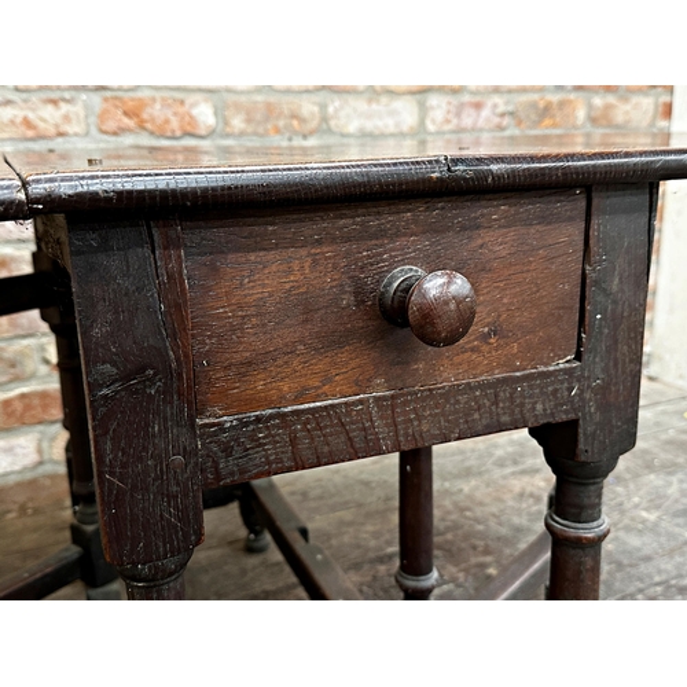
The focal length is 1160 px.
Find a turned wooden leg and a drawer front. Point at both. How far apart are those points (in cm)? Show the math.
Turned wooden leg: at (79, 436), depth ≈ 114.4 cm
Drawer front: at (334, 280), depth ≈ 68.9 cm
Offset across the image ≈ 28.5 cm
Depth offset = 114.4 - 68.9 = 45.5 cm
Distance = √(offset across the image² + depth offset²) = √(28.5² + 45.5²) = 53.7 cm
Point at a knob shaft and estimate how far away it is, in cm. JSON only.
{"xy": [429, 304], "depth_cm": 66.5}
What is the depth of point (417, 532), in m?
1.114
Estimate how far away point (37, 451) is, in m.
1.451
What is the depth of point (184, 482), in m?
0.688
